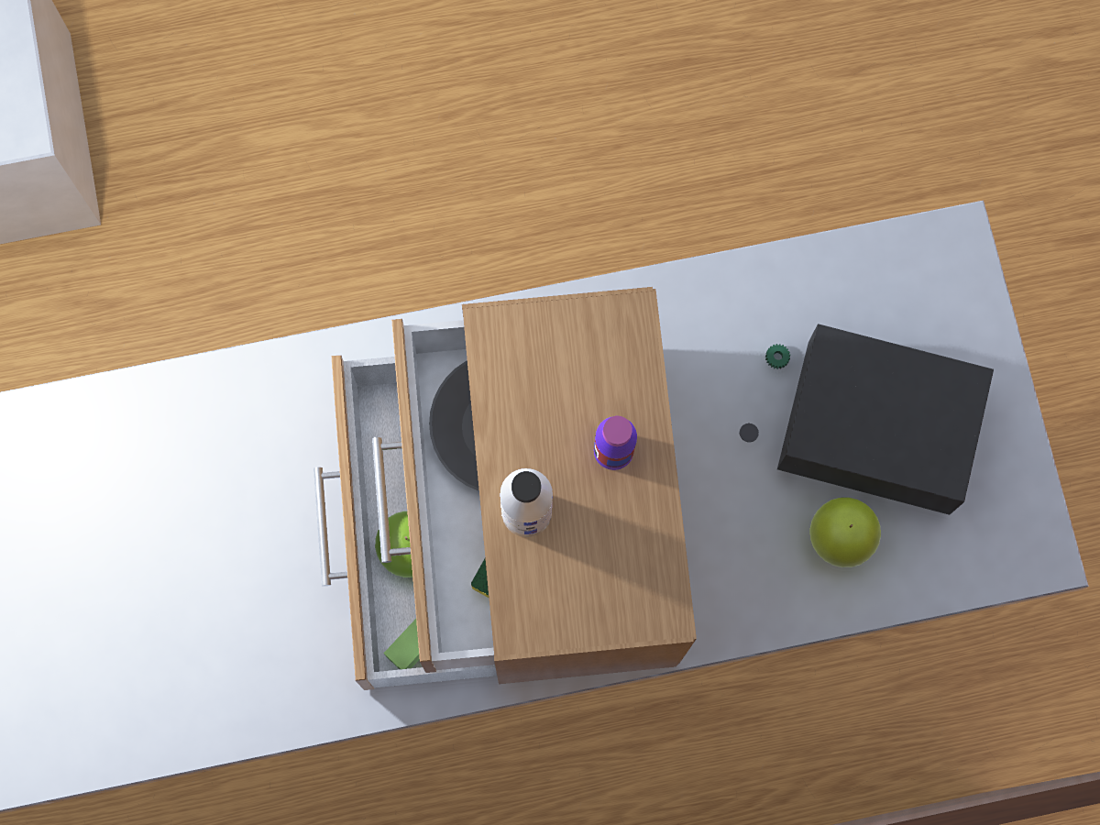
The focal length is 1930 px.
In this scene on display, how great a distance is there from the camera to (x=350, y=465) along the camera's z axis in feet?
7.353

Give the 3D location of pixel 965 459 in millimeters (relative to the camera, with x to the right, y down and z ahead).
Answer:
(490, 56, 2274)

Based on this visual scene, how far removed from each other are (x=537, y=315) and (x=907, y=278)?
1.785 feet

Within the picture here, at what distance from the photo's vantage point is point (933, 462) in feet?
7.456

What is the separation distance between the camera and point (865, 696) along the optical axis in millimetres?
3133

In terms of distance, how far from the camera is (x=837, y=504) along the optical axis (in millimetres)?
2279

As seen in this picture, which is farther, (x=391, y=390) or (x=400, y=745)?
(x=400, y=745)

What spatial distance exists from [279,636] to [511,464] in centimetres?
41.1

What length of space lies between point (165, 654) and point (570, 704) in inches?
38.62

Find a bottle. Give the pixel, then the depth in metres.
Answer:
[526, 502], 1.946 metres

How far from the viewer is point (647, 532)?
2.076 metres

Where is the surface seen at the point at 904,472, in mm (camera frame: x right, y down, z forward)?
(417, 71, 2270)

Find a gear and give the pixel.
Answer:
(775, 361)

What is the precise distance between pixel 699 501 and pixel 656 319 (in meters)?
0.307

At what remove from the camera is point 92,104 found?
336.1 cm

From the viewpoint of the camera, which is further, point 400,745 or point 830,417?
point 400,745

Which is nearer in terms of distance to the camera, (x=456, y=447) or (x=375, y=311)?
(x=456, y=447)

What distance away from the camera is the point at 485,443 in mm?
2098

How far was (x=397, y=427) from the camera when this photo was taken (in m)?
2.356
